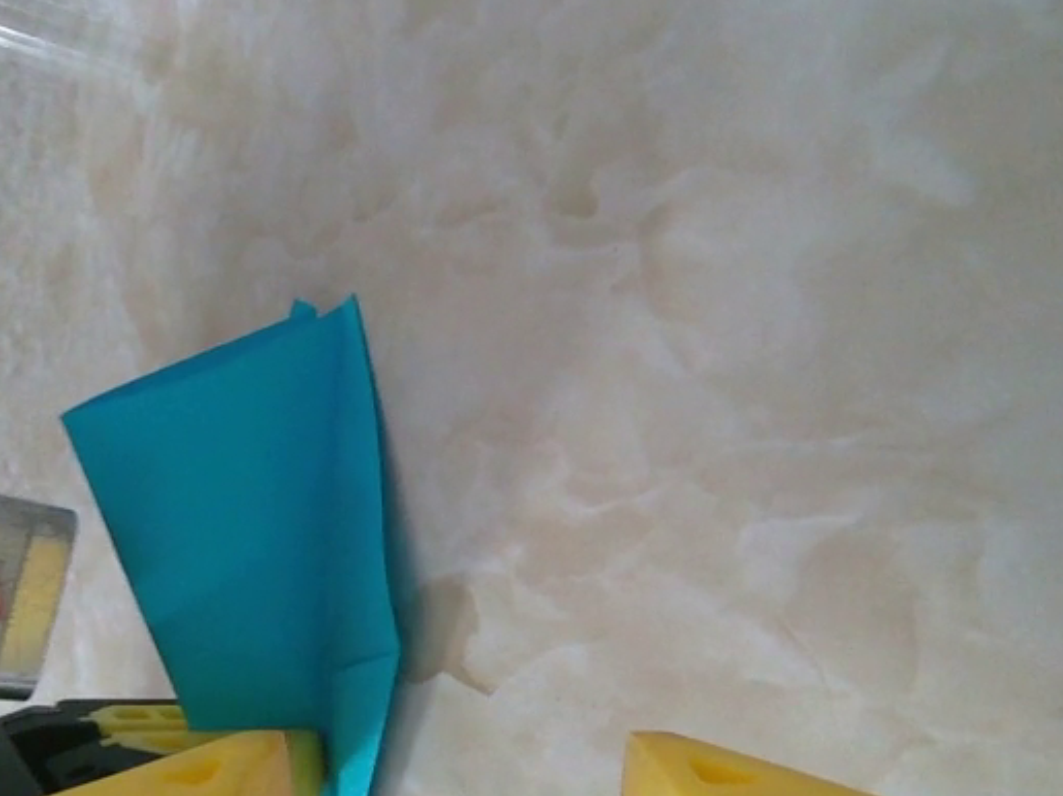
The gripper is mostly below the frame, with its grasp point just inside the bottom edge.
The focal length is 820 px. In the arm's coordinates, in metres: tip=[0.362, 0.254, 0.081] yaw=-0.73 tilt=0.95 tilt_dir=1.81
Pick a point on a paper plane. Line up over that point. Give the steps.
Paper plane: at (256, 541)
Going straight down, the gripper lands at: (769, 675)
Offset right in the image ≈ -0.126 m
Offset up in the image ≈ 0.020 m
Image right, in the arm's axes = (cos(yaw), sin(yaw)) = (cos(-0.73), sin(-0.73)) = (0.745, -0.667)
Image up, in the arm's axes = (-sin(yaw), cos(yaw)) = (0.667, 0.745)
Move = offset right × image right + offset up × image up = -0.126 × (0.745, -0.667) + 0.020 × (0.667, 0.745) = (-0.081, 0.099) m
New position = tip + move = (0.362, 0.254) + (-0.081, 0.099) = (0.281, 0.353) m
Length of the move = √((-0.081)² + 0.099²) = 0.128 m
Lined up before moving (within 0.02 m)? 0.128 ≥ 0.02, so no
